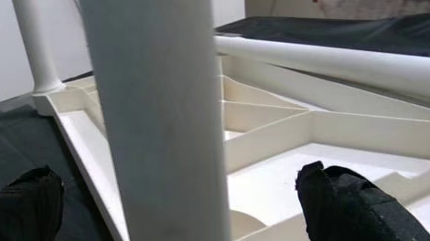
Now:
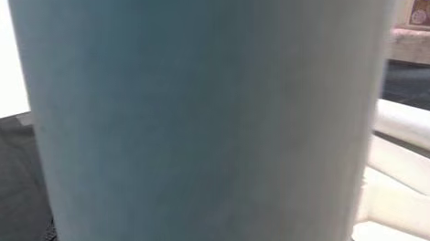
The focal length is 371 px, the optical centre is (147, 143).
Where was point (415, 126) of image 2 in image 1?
[340, 63]
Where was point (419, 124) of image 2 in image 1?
[343, 61]
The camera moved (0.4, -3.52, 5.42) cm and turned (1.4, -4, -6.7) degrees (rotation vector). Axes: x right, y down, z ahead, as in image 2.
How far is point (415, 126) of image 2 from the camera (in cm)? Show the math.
Match in image 1: (340, 63)
Lens distortion: small
With the camera's turn undone = (340, 63) rotated by (-1.4, 4, 6.7) degrees = (381, 95)
Shift in x = 381 - 415 = -34 px
Pixels from centre = 381 - 147 = 234 px
Depth = (focal length * move right - pixels from centre * move ahead) / shift = (371 * 0.4 - 234 * 5.42) / (-34) = (148.4 - 1268.28) / (-34) = -1119.88 / (-34) = 32.9 cm
